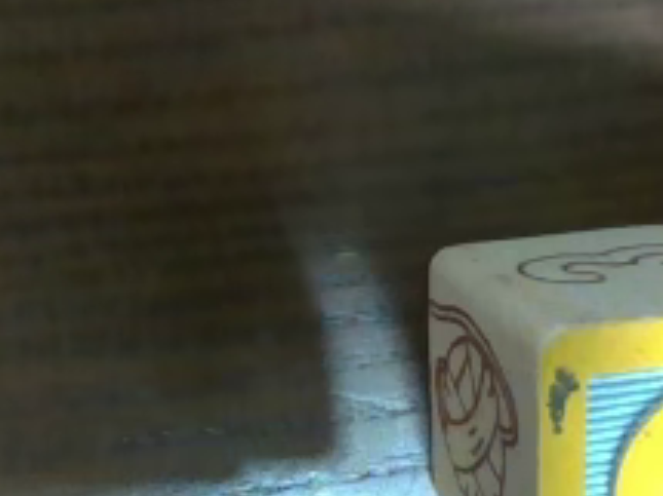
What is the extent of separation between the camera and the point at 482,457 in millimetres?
94

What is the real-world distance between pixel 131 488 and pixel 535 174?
55mm

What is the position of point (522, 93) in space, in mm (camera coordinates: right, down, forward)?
(20, -16, 106)

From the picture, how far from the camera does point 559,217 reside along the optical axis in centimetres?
11.0

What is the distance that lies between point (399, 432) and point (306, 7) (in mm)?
47

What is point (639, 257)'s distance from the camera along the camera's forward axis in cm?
9.7

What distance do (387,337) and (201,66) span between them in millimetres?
35

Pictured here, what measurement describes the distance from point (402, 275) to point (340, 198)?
0.43 inches

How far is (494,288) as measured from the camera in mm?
91

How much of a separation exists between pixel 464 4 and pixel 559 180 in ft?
0.072

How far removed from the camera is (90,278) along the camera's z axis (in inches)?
3.98

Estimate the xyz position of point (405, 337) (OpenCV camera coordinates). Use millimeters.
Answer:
(8, 10, 109)

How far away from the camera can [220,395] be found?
107 mm

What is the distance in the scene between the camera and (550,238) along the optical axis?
0.107 metres

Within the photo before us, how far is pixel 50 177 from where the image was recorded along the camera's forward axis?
98mm

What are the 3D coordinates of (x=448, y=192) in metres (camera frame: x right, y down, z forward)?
(0.012, -0.006, 0.107)

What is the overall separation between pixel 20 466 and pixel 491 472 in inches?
1.91

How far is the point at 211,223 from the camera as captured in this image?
0.336 ft
